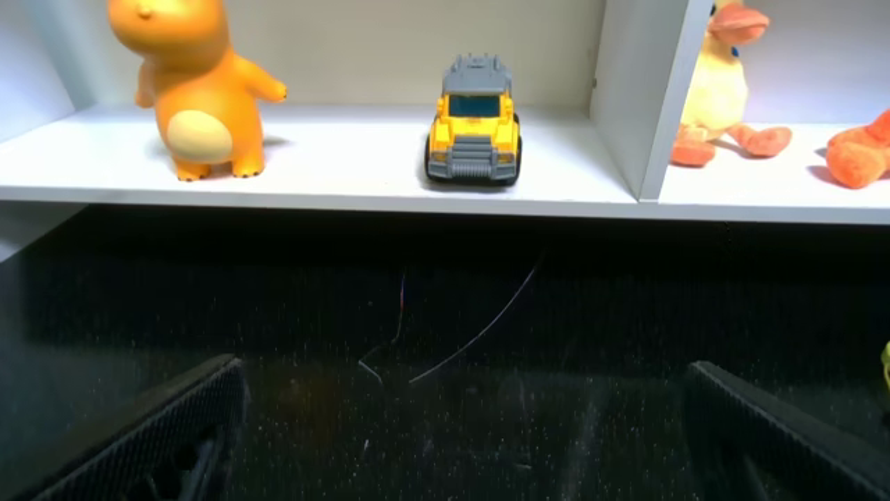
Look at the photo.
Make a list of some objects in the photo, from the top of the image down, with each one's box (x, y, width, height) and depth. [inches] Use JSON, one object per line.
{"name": "orange dinosaur figurine", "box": [107, 0, 179, 181], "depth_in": 11.3}
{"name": "yellow plush duck", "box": [672, 0, 119, 167], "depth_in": 13.1}
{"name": "yellow toy truck", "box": [424, 56, 97, 129], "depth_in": 11.0}
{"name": "orange dinosaur figurine", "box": [826, 110, 64, 79], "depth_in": 11.7}

